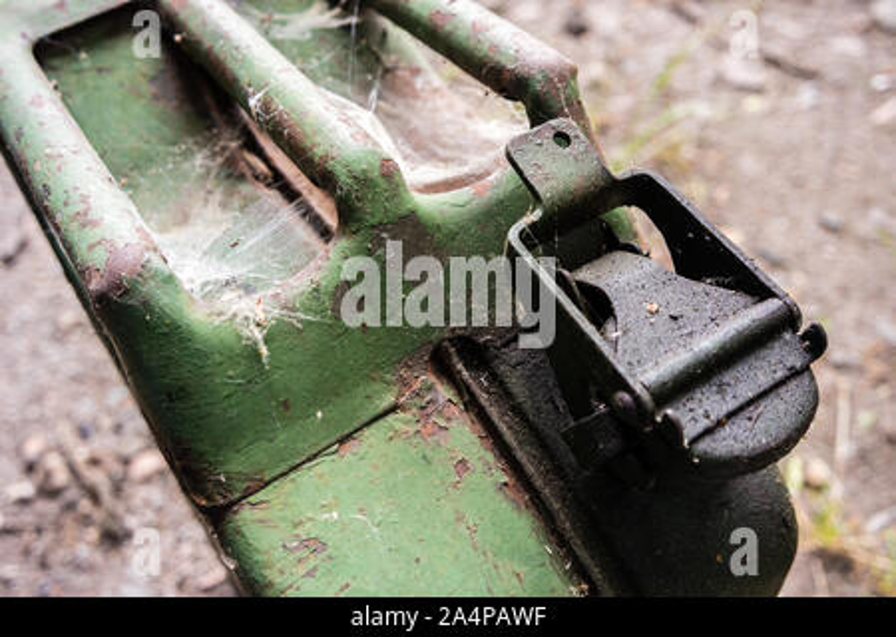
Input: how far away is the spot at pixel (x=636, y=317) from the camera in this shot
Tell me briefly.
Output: Approximately 0.321 m.
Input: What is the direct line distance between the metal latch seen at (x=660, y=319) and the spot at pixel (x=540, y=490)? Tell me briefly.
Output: Close to 0.055 m.
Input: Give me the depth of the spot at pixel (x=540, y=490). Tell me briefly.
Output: That's 0.341 m.
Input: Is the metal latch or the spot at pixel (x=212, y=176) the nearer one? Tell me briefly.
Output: The metal latch is the nearer one.
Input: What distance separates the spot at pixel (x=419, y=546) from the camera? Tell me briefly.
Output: I'd say 0.331 m.
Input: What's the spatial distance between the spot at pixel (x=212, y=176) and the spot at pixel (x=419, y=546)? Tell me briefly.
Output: 0.141 m or so.
